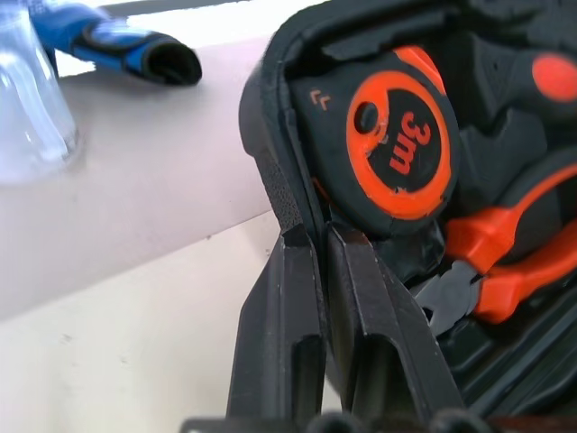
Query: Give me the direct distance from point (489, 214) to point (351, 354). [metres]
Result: About 0.100 m
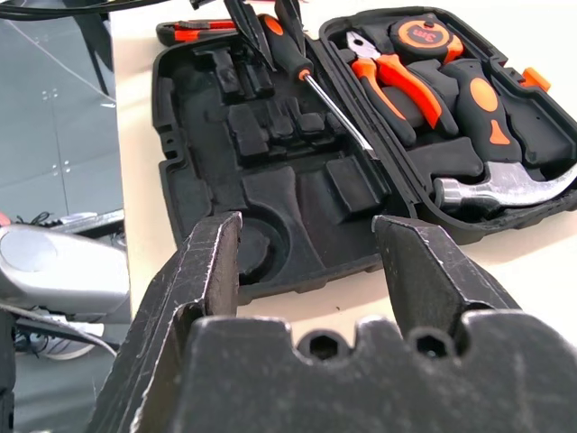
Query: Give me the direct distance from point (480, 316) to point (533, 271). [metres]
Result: About 0.194 m
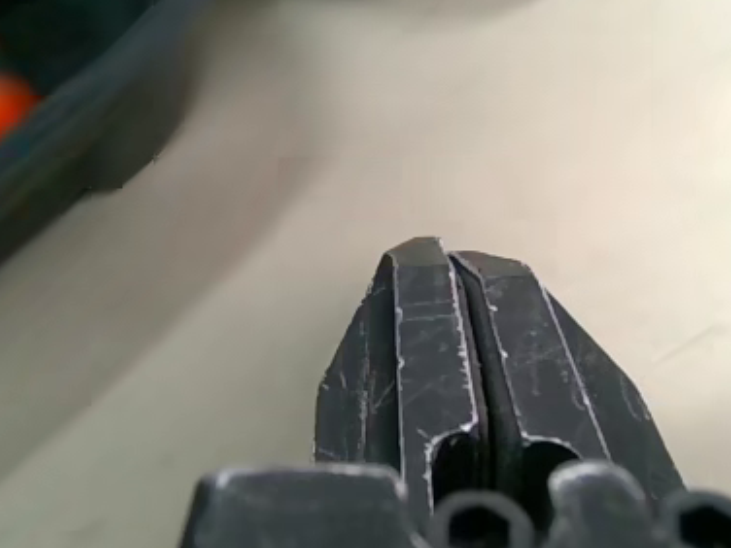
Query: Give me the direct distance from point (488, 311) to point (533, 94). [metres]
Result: About 0.062 m
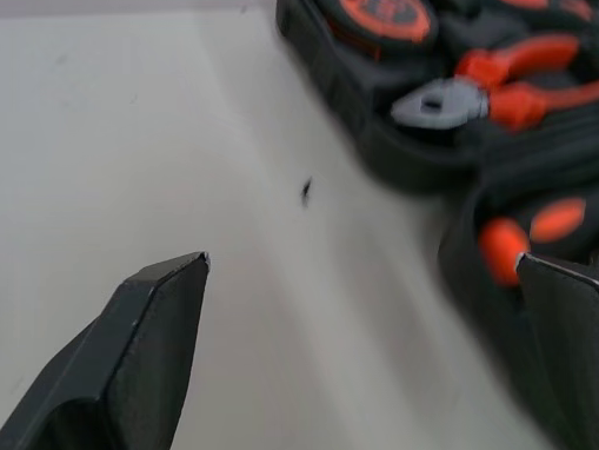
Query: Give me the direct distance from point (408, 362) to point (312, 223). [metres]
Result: About 0.059 m
